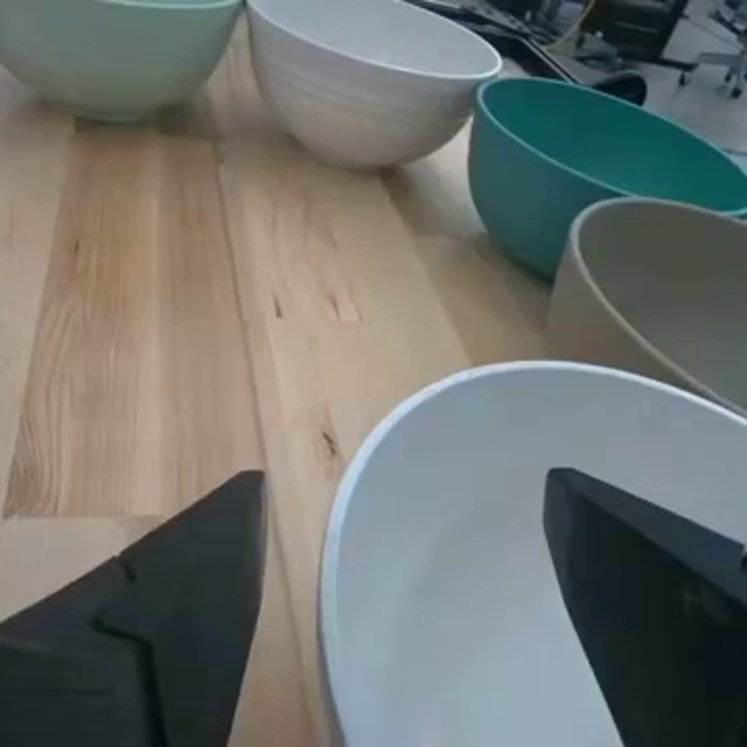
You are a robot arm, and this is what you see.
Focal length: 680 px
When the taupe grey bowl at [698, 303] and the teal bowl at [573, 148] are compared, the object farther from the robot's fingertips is the teal bowl.
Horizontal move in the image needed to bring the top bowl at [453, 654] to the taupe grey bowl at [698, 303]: right.
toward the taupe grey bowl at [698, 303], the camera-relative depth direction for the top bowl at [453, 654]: farther
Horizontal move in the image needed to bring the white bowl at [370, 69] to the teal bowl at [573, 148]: right.
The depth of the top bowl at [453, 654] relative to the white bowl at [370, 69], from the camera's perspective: closer.
